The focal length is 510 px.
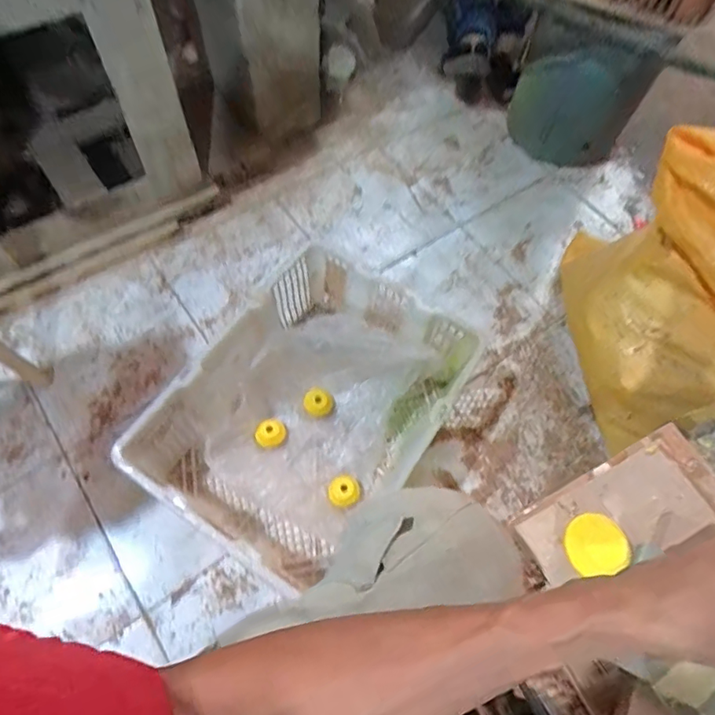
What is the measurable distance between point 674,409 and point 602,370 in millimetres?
125

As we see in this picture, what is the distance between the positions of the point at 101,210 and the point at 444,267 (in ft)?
2.314

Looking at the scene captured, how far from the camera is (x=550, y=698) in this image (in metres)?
0.375

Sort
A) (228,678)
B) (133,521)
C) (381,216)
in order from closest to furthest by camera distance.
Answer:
(228,678) < (133,521) < (381,216)

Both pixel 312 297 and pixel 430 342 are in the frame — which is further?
pixel 312 297

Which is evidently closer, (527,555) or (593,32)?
(527,555)

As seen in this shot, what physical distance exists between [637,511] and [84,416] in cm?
86.5

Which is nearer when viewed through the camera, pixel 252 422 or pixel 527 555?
pixel 527 555

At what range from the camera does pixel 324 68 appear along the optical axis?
3.680 feet

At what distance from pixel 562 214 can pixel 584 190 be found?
10.7cm

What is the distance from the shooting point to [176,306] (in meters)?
1.026

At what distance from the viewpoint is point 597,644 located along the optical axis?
0.263 metres

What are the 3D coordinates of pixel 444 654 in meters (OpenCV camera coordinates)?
(0.044, 0.151, 0.259)

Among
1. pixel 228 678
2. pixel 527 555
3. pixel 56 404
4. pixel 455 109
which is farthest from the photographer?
pixel 455 109

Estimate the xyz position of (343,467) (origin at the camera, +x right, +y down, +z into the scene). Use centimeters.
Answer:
(-2.3, 18.5, 86.0)

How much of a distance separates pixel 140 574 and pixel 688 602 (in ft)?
2.505

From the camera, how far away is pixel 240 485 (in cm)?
84.8

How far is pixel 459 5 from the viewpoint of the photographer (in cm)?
122.7

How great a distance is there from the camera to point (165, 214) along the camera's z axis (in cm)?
108.1

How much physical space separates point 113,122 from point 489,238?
85.6 cm

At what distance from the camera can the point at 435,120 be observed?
124.4cm

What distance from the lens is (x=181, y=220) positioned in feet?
3.662

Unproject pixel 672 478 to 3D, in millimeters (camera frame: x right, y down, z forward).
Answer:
(267, 102, 432)
